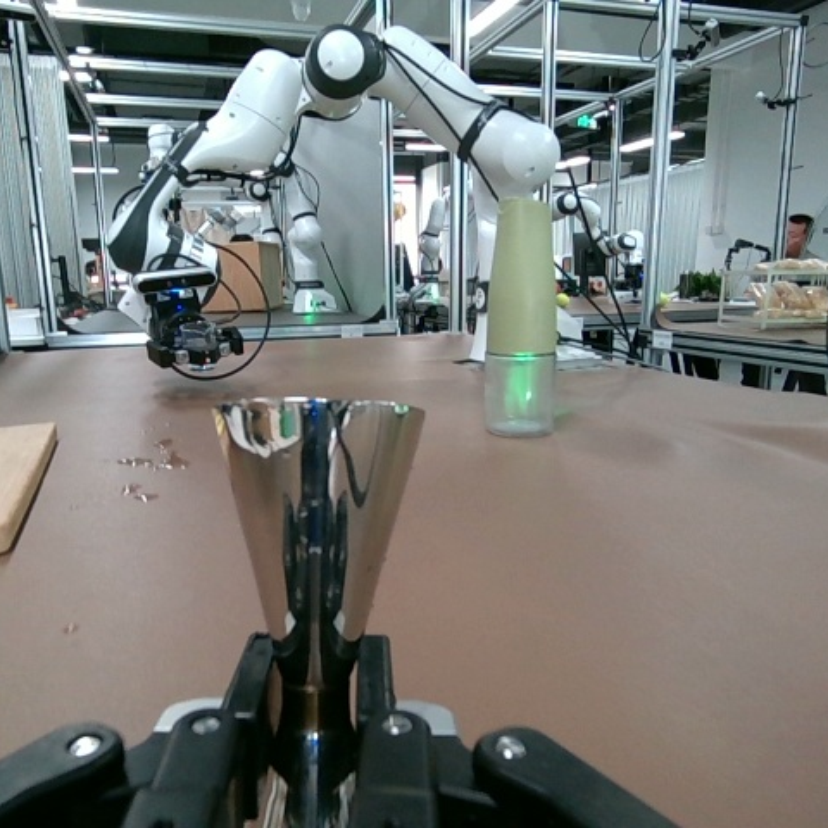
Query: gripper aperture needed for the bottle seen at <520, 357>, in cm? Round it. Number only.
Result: 6
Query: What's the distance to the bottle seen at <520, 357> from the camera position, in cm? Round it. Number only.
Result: 66
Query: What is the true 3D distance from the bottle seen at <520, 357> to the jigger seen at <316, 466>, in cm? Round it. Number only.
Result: 58
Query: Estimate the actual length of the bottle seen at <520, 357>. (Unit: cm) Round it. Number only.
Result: 23
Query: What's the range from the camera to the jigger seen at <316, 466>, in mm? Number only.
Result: 115
